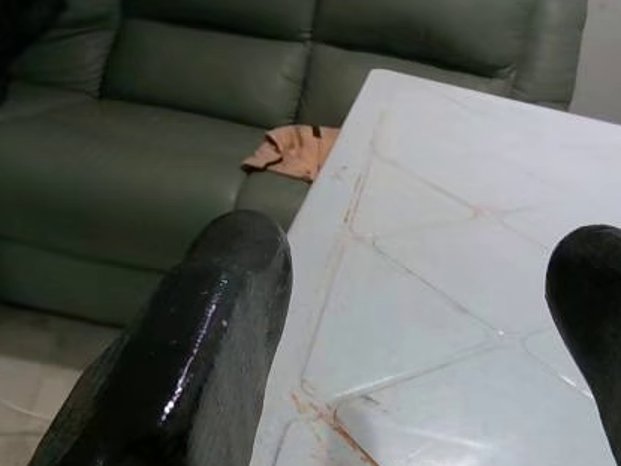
what depth is the spot at pixel (326,436) at
Answer in cm. Round it. Answer: 24
How much further away from here is the spot at pixel (371,128) than the spot at pixel (548,213)? Answer in cm. Round it. Answer: 12
Out of the spot at pixel (279,165) and the spot at pixel (267,334), which is closer in? Answer: spot at pixel (267,334)
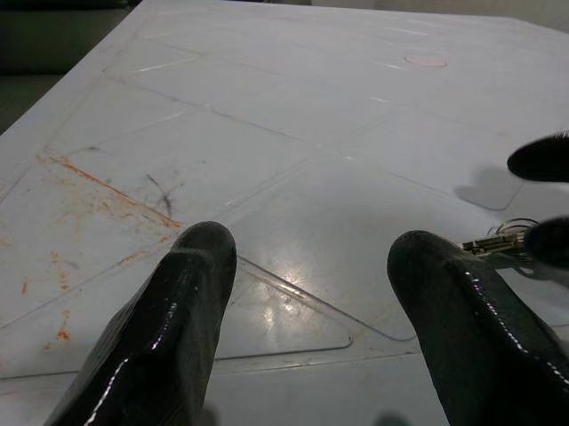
what depth is the spot at pixel (275,100) at
Answer in cm. Round it. Answer: 30
How much further away from here is the spot at pixel (328,160) than the spot at pixel (246,394)? Answer in cm. Round it. Answer: 11
Out of the spot at pixel (320,347) and the spot at pixel (338,249), which is closer in? Answer: spot at pixel (320,347)
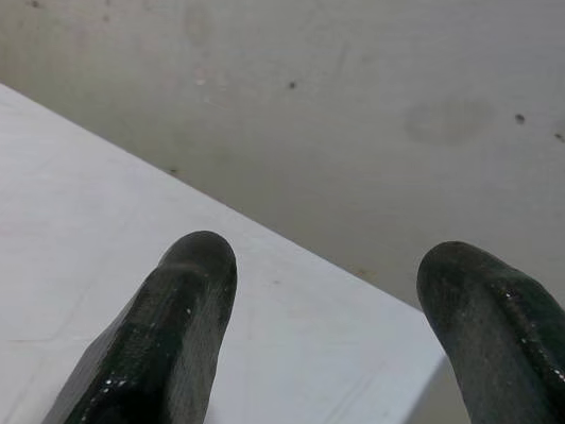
what depth is the spot at pixel (190,84) at
Answer in cm. Round it. Answer: 63
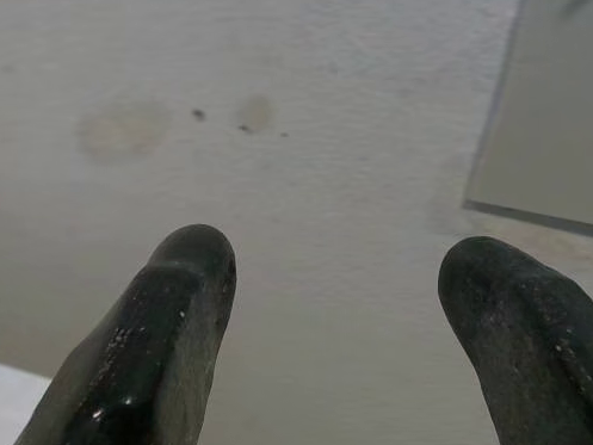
what depth is the spot at pixel (344,11) at
Answer in cm. Round it. Answer: 28
